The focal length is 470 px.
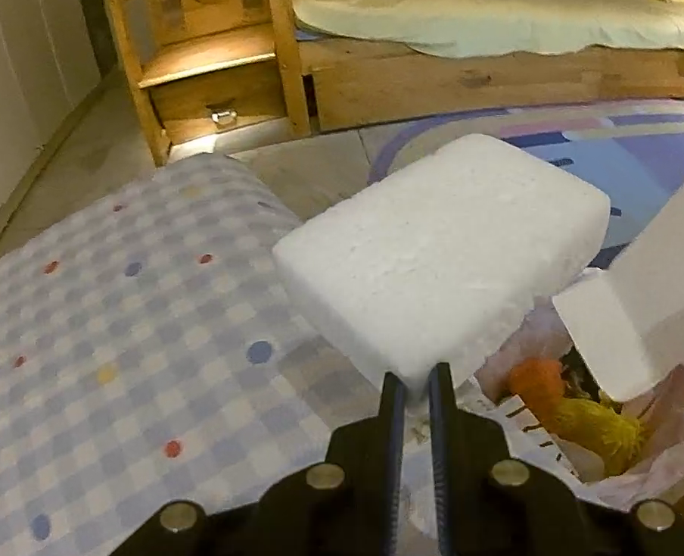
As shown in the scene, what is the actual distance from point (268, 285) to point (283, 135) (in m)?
1.157

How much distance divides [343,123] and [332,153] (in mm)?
130

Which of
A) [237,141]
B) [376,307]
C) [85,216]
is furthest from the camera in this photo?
[237,141]

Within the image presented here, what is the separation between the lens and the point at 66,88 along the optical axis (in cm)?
174.4

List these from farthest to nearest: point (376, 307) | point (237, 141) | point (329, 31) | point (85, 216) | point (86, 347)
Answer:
point (237, 141) → point (329, 31) → point (85, 216) → point (86, 347) → point (376, 307)

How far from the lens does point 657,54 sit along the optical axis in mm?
1192

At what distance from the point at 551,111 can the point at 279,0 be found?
88.1 cm

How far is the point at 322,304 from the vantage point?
13.1 centimetres

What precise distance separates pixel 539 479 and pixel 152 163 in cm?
153.0

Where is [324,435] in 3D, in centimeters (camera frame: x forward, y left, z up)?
(20.9, 1.0, -7.3)

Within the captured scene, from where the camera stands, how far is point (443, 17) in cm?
109.4

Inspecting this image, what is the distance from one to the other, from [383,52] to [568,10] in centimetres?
59.7

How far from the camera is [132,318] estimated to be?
0.928 ft

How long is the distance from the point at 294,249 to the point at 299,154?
3.853 feet

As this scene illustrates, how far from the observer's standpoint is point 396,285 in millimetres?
129

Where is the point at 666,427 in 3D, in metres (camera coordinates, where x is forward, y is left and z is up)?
(0.350, -0.304, -0.147)

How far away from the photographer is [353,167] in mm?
1179

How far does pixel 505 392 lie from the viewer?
0.536 m

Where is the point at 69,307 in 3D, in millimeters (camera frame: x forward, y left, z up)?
(302, 203, -21)

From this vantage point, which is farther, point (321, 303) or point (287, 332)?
point (287, 332)

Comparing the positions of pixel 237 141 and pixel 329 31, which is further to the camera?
pixel 237 141

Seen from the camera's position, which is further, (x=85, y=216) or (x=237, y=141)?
(x=237, y=141)

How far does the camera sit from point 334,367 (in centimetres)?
23.7
